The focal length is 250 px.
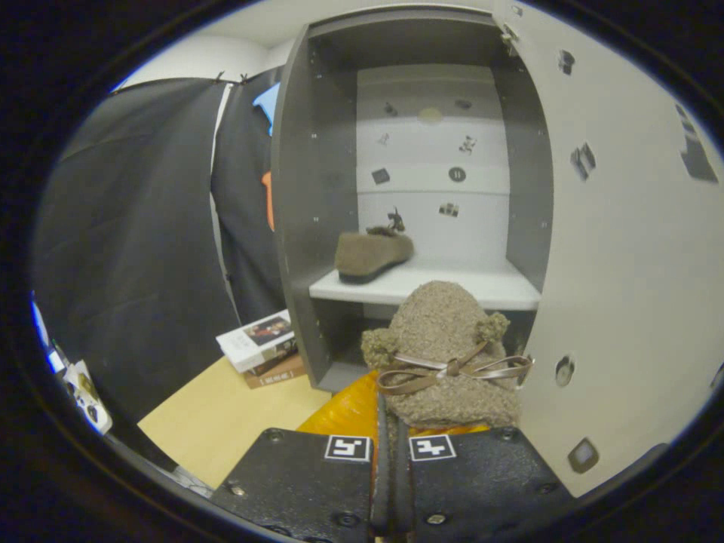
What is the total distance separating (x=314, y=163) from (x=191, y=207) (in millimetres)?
772

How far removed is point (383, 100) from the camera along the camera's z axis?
1.545 feet

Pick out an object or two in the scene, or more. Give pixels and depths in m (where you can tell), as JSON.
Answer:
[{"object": "shoe cabinet", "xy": [317, 226], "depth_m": 0.407}, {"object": "fuzzy brown shoe", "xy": [445, 354]}, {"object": "matching brown shoe", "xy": [372, 255], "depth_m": 0.382}, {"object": "light wooden table", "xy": [230, 422], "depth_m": 0.417}, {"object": "white shelf", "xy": [492, 286], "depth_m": 0.344}]

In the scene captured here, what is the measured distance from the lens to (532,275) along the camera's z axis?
1.102ft

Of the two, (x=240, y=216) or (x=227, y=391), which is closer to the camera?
(x=227, y=391)

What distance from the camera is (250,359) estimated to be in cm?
51.2

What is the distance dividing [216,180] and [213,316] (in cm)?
66.3

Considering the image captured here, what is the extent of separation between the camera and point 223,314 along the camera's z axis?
3.160 ft

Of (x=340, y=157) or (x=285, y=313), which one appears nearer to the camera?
(x=340, y=157)

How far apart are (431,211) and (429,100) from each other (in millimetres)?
327

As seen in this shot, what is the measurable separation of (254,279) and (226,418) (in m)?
0.64

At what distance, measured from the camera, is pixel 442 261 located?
520 mm

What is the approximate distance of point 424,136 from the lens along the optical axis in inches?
18.83

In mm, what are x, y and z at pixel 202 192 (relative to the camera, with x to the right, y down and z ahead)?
(-686, -385, 840)

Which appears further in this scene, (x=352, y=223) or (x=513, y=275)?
(x=352, y=223)

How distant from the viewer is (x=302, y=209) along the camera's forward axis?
14.21 inches

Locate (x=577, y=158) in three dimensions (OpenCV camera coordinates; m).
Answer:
(0.224, -0.146, 0.159)

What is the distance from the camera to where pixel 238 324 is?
3.371ft
